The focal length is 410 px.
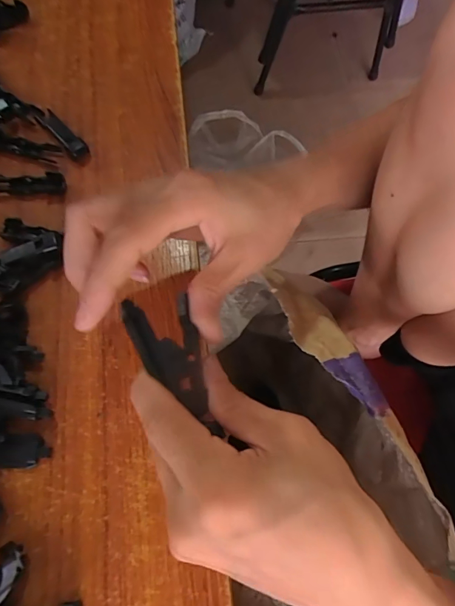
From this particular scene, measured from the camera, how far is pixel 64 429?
238 mm

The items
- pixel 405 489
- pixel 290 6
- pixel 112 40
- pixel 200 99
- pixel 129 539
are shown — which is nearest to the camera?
pixel 129 539

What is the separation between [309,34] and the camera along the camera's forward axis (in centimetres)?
109.7

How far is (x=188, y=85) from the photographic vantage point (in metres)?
1.11

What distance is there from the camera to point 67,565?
0.706ft

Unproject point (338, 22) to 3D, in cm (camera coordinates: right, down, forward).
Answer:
(30.8, -77.8, 112.8)

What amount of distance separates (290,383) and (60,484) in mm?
298

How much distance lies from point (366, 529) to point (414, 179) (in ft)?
0.53

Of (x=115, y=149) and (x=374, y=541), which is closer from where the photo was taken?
(x=374, y=541)

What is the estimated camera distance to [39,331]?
25.9 cm

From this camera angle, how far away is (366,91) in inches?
48.19

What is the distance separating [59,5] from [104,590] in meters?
0.45

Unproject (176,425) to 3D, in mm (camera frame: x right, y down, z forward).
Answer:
(-19, 47, 155)

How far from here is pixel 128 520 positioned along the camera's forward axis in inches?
8.79

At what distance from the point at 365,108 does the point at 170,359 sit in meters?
1.31

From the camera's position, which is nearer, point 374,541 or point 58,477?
point 374,541

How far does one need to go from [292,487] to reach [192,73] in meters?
1.24

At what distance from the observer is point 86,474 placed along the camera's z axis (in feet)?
0.76

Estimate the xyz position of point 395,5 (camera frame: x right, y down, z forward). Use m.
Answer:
(0.424, -0.749, 1.026)

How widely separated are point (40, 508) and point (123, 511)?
4.5 cm

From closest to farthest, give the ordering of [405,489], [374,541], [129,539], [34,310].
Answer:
1. [374,541]
2. [129,539]
3. [34,310]
4. [405,489]

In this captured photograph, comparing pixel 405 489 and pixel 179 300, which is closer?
pixel 179 300

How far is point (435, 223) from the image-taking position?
200 mm
